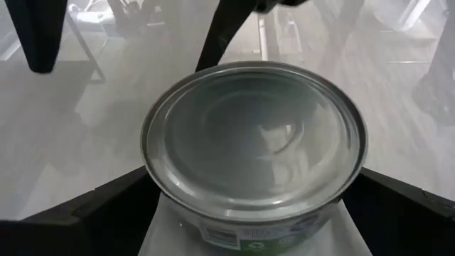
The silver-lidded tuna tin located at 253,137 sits 1.1 inches from the gripper's fingertips.
